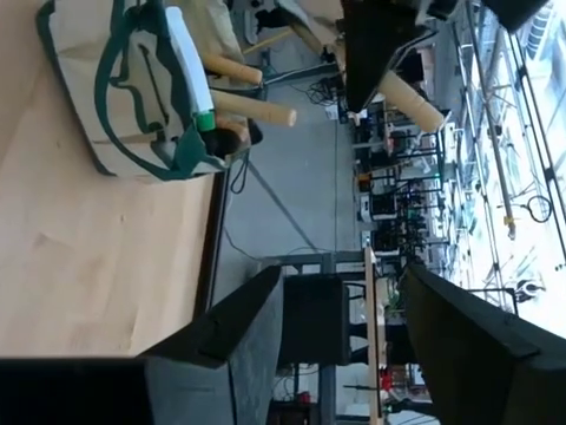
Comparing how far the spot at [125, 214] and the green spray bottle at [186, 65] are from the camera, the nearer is the green spray bottle at [186, 65].
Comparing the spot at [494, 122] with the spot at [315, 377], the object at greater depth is the spot at [494, 122].
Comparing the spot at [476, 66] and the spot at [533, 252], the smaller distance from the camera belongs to the spot at [533, 252].
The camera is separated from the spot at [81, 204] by 0.38m.
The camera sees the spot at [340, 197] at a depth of 5.15m.
